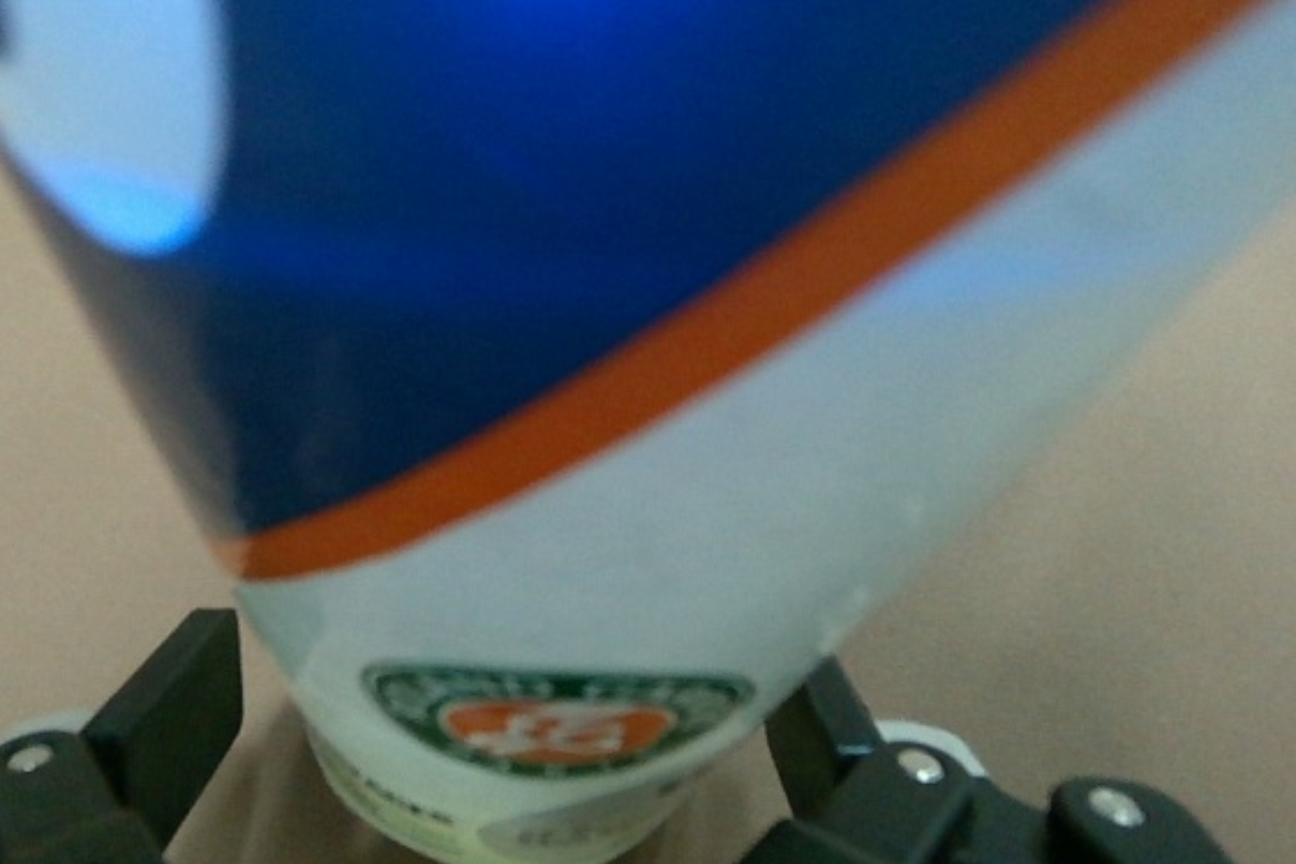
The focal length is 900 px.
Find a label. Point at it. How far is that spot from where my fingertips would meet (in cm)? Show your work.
Where the fingertips would meet: pixel (507, 681), depth ≈ 16.4 cm
Label: pixel (514, 724), depth ≈ 11.1 cm
Forward = object depth - fingertip depth = 11.1 - 16.4 = -5.3 cm
Right of the fingertips ≈ 0.4 cm
Down from the fingertips ≈ -1.5 cm
Straight-line distance = √(forward² + right² + down²) = √((-5.3)² + 0.4² + (-1.5)²) = 5.5 cm
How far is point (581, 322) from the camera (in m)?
0.10
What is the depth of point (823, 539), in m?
0.13
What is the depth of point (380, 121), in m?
0.10
